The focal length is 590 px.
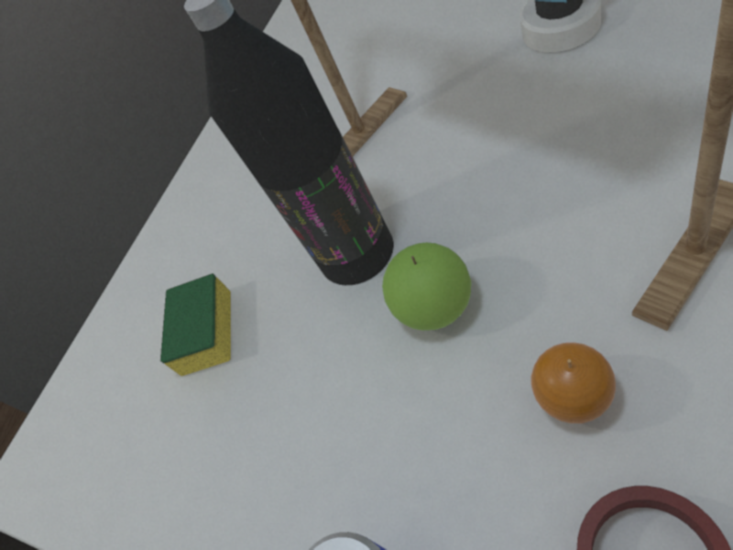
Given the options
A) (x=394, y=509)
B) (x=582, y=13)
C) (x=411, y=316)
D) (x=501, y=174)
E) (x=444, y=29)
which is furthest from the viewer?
(x=444, y=29)

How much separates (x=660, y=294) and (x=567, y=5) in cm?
38.4

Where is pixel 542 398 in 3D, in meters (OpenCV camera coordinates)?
(0.135, 0.094, 0.449)

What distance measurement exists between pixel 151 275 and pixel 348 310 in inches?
11.44

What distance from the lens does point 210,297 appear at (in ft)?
2.076

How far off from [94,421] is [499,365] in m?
0.441

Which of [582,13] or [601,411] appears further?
[582,13]

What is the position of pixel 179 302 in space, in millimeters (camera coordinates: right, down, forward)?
(-206, 30, 645)

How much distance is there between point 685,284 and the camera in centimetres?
49.2

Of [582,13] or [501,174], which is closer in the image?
[501,174]

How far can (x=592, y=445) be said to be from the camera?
0.458m

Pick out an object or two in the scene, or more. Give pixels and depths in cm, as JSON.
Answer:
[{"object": "bottle", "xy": [290, 144], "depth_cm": 46.9}, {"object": "sponge", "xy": [196, 325], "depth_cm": 61.7}]

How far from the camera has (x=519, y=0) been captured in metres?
0.804

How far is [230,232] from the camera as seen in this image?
0.740 meters

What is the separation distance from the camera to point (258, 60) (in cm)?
43.2

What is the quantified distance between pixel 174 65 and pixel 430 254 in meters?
2.402

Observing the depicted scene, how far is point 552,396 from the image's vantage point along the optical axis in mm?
441

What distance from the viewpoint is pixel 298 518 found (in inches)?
19.90
